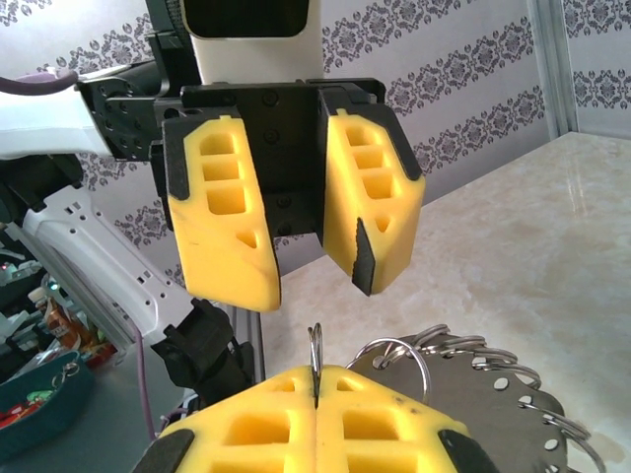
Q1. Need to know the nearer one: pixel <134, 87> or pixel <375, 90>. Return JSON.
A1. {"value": "pixel <375, 90>"}

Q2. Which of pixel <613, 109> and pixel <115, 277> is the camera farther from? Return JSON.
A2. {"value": "pixel <613, 109>"}

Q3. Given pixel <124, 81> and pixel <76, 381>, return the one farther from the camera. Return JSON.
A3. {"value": "pixel <76, 381>"}

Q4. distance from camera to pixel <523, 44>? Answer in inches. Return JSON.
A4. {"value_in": 29.2}

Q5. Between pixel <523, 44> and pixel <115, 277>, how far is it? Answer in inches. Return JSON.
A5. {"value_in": 32.1}

